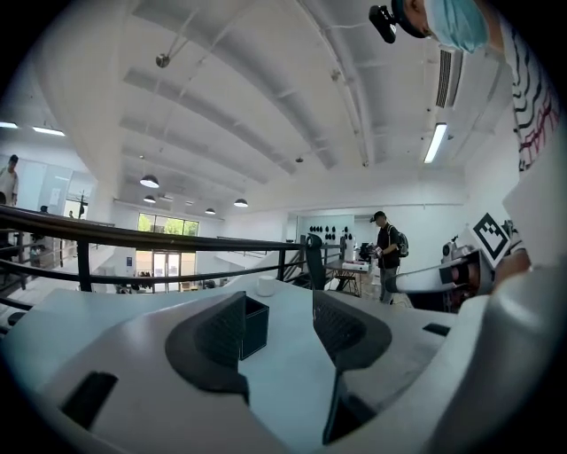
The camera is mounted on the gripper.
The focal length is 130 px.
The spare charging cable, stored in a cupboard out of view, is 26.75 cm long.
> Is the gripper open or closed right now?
It is open
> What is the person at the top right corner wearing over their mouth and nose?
A blue face mask
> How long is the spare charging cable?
26.75 cm
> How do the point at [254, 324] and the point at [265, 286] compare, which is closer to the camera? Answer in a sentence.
Between the point at [254, 324] and the point at [265, 286], the one more in the foreground is the point at [254, 324].
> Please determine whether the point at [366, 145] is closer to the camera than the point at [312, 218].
Yep.
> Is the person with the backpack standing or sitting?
The person with the backpack is standing.
